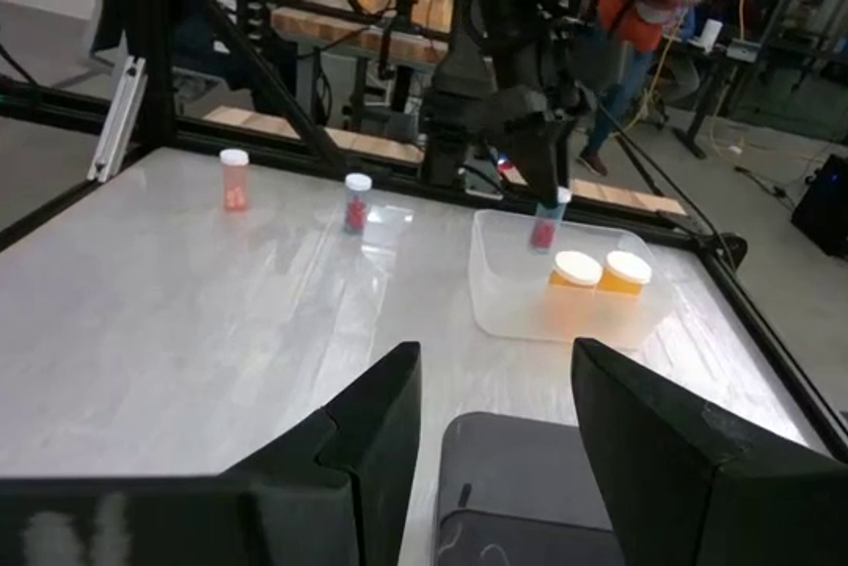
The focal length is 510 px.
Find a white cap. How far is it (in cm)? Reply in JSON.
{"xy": [578, 268], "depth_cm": 45.6}
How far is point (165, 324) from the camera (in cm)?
39.5
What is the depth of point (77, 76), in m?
2.685
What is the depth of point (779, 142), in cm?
440.7
